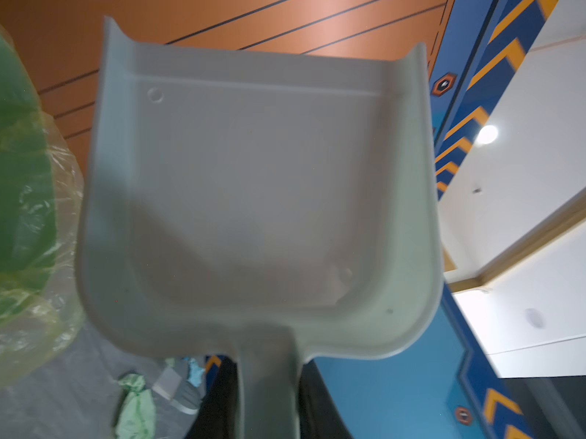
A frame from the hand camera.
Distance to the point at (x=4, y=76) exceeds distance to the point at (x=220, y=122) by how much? The gap is 0.062 m.
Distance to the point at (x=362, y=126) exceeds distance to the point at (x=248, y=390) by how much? The gap is 0.032 m.
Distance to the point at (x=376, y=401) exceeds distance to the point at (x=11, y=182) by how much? The gap is 0.706 m.
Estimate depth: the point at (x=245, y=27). Estimated at 0.348 m.
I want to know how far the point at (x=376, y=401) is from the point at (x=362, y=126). Estimated: 0.995 m.
